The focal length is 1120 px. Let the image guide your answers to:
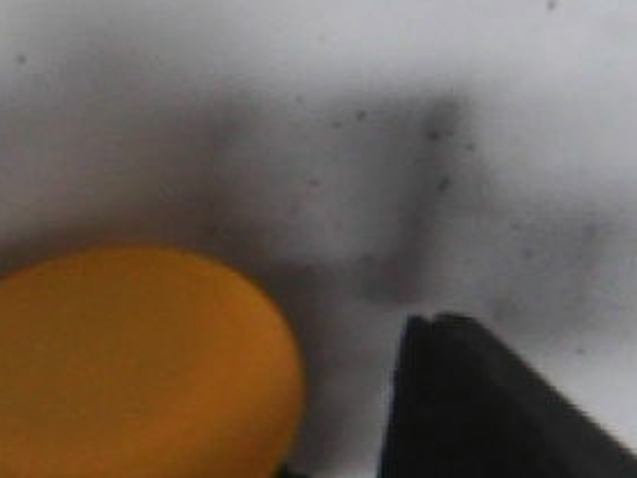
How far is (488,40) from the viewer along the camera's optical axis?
0.117 metres

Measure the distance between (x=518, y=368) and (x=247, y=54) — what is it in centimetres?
3.9

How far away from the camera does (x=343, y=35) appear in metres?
0.112

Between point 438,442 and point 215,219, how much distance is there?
3.1 centimetres

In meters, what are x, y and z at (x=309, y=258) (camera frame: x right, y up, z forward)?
(-0.001, -0.002, 0.125)

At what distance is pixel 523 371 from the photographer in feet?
0.346

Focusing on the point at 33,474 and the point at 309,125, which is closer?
the point at 33,474

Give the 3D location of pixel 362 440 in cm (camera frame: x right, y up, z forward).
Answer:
(0.5, -2.4, 13.9)

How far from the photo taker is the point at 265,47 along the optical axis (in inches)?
4.36

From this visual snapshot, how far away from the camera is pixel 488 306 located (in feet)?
0.442

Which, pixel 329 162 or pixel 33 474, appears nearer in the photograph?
pixel 33 474

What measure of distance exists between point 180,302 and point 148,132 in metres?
0.018

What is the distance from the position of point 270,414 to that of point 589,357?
5.6 cm

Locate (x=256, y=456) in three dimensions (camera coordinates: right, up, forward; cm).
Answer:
(-0.5, -1.8, 9.8)

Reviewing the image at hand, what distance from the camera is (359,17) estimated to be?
0.112 metres

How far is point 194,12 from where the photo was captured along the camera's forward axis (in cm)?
10.7

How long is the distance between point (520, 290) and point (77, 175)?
54mm

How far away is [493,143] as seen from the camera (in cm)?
12.4

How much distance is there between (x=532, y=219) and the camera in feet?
0.428

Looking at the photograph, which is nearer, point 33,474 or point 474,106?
point 33,474

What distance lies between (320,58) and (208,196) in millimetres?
19
